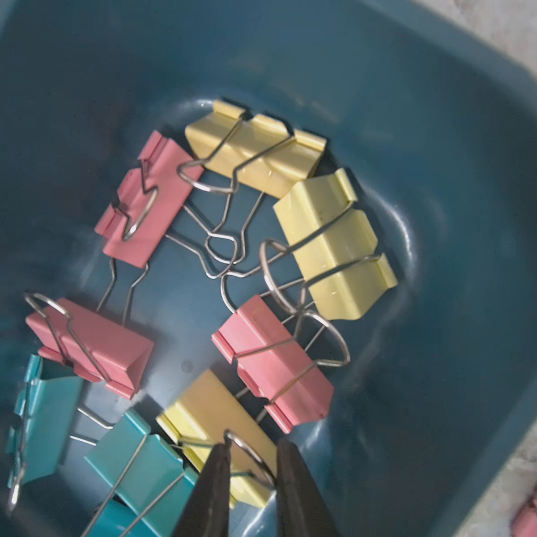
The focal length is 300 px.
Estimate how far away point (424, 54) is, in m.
0.07
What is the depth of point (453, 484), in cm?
7.1
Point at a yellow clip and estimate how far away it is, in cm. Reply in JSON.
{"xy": [285, 164], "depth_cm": 11.0}
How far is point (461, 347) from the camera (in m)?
0.09
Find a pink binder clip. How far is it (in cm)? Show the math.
Pixel: (85, 342)
Endpoints: (29, 316), (143, 371)
Span in pixels = sqrt((143 - 29)^2 + (371 - 316)^2) = 127 px
Physical span: about 5.4 cm
Depth = focal length * physical span / span in pixels = 300 * 5.4 / 127 = 12.8 cm
